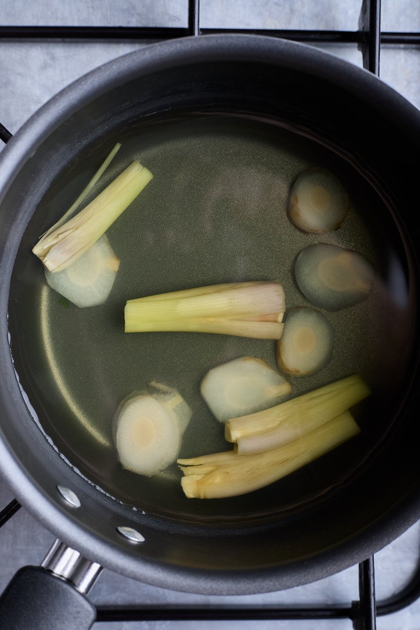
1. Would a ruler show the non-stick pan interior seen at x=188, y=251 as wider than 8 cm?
yes
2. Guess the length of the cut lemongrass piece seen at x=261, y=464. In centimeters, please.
7.4 cm
